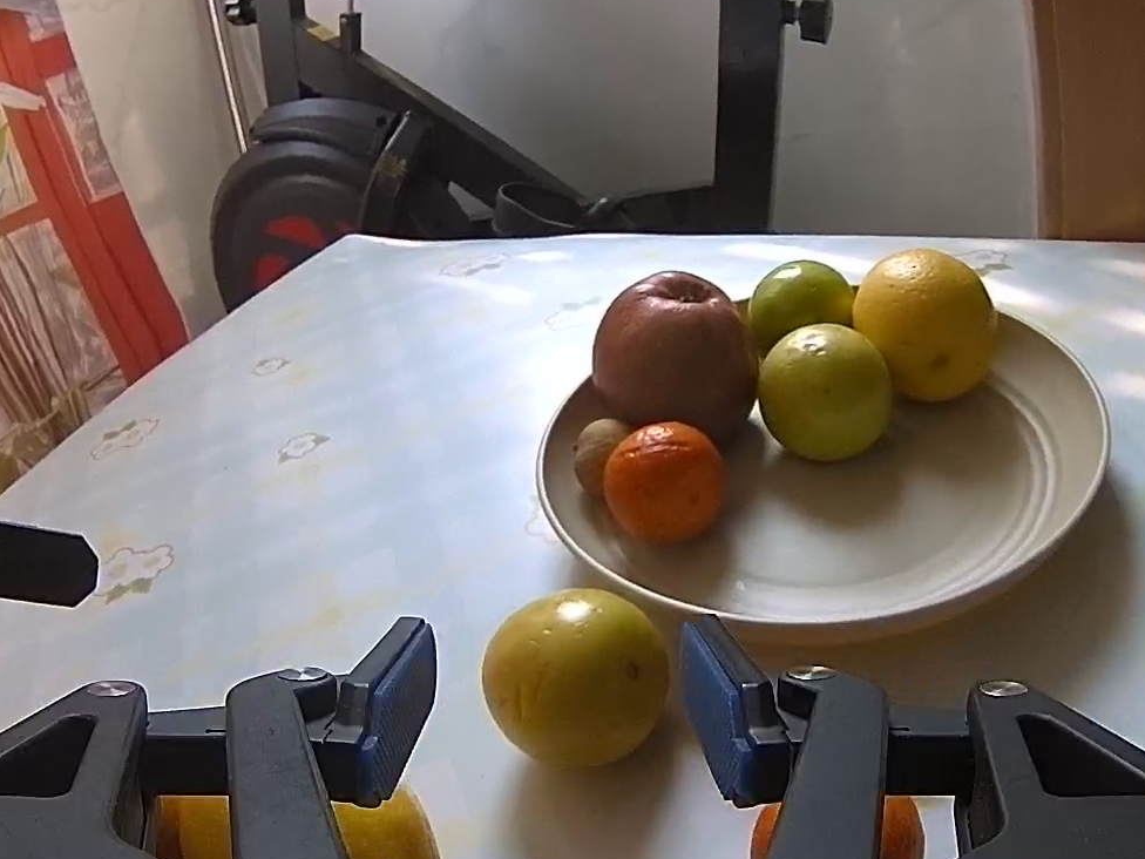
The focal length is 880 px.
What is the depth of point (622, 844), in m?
0.199
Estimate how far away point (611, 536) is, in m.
0.289
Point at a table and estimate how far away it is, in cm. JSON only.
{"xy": [316, 478], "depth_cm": 38.0}
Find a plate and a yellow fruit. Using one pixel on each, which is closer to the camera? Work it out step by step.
Plate: pixel (1044, 478), depth ~ 25.0 cm
Yellow fruit: pixel (577, 677), depth ~ 20.2 cm
Depths: 20.2 < 25.0
Closer: yellow fruit
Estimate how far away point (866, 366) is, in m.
0.277
